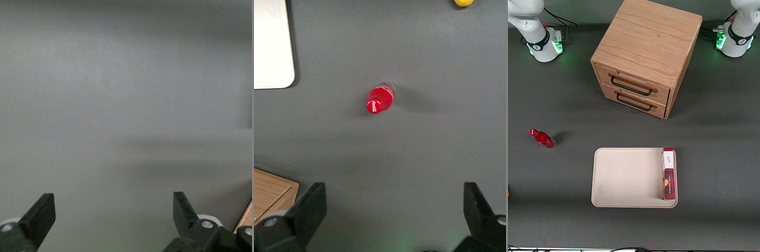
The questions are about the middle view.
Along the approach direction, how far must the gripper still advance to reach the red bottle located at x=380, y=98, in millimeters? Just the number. 289
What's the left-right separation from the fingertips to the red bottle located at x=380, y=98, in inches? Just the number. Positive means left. 1.7
